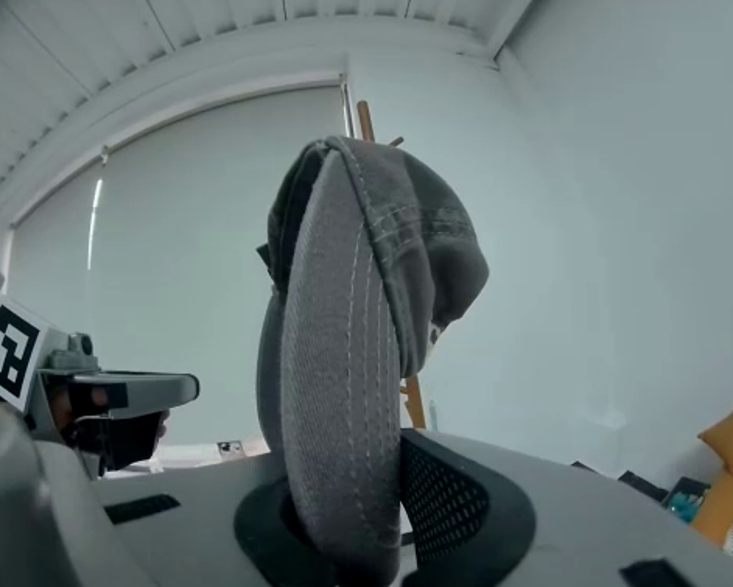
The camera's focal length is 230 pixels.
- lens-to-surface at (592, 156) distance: 0.70 m
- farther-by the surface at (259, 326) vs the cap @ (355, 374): 0.99 m
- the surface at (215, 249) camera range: 1.06 m
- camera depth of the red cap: Not found
